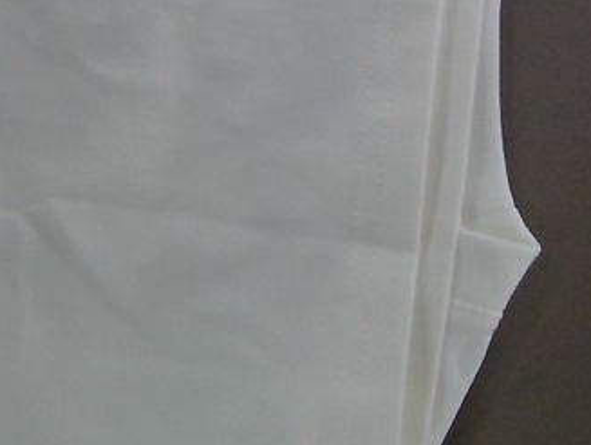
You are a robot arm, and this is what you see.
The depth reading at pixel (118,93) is 0.24 metres.
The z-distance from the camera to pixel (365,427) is 0.25 metres.
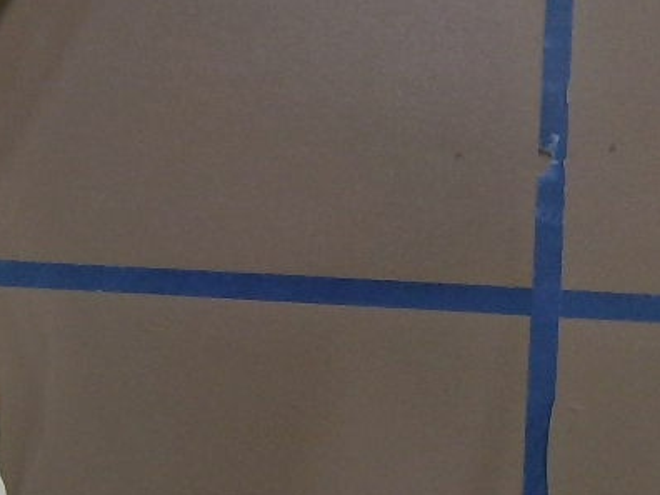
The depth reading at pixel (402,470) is 0.28 metres.
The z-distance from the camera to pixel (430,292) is 0.29 metres.
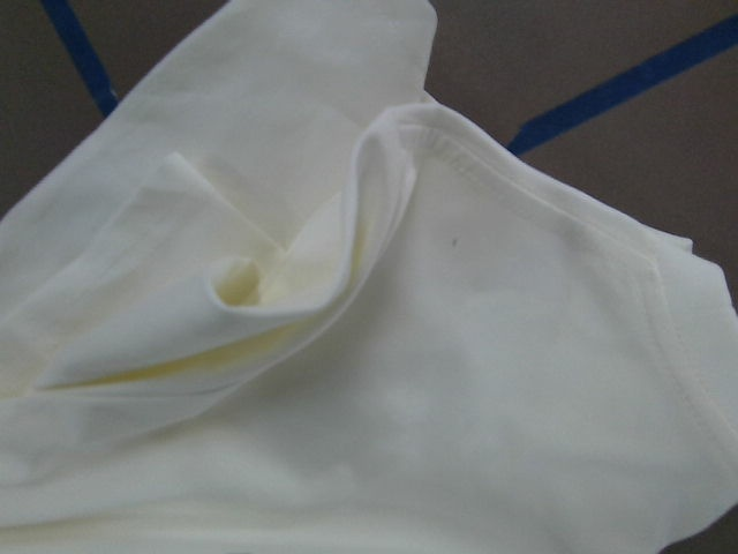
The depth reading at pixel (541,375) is 0.22 metres.
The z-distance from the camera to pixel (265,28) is 0.20 metres.
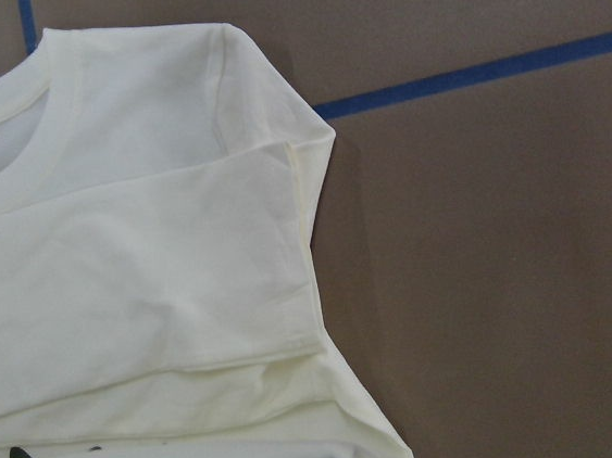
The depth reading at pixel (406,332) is 0.29 metres.
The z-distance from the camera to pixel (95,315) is 0.33 metres.
